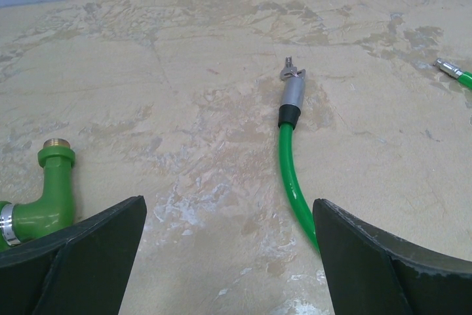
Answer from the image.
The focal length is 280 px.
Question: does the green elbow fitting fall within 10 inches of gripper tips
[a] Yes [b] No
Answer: [a]

